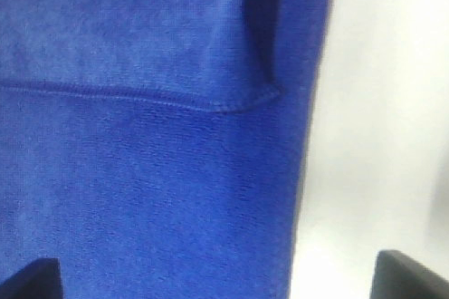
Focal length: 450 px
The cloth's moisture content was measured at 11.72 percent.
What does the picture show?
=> A close view of a blue, towel-like cloth, partly folded over, lying on a pale surface, with dark gripper tips at the bottom corners.
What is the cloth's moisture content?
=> 11.72 percent
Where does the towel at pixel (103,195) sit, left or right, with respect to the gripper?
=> left
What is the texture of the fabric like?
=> It looks soft and slightly fuzzy, with a stitched seam along one edge.
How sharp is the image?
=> Slightly soft and grainy
